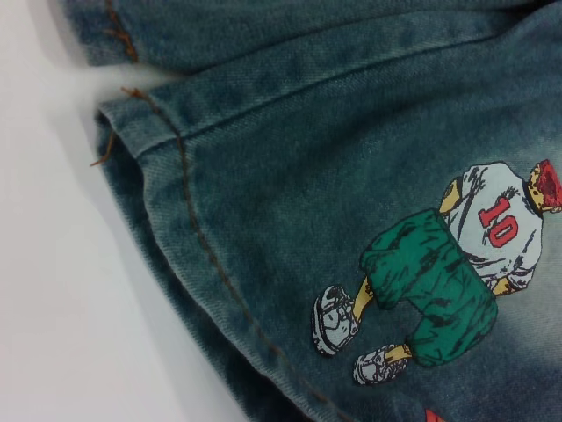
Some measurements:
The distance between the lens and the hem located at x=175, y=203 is 17 centimetres.
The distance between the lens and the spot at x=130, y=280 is 16 centimetres.
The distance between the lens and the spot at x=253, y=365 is 18 centimetres.
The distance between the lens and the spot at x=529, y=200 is 25 centimetres.
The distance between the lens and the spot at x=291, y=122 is 19 centimetres.
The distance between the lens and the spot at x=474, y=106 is 23 centimetres.
